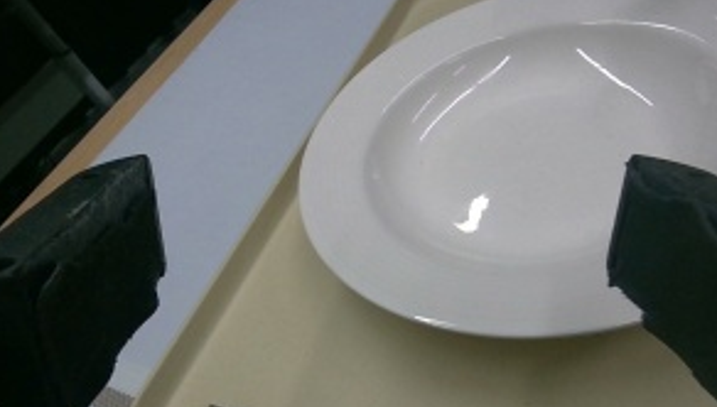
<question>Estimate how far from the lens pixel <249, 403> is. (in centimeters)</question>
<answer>21.8 centimeters</answer>
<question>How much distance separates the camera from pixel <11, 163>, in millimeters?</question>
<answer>1579 millimeters</answer>
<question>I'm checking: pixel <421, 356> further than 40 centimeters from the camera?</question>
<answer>No</answer>
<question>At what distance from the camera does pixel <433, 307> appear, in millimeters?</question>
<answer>176 millimeters</answer>
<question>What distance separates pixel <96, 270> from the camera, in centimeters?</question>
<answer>7.6 centimeters</answer>
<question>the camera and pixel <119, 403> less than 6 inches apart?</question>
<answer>No</answer>
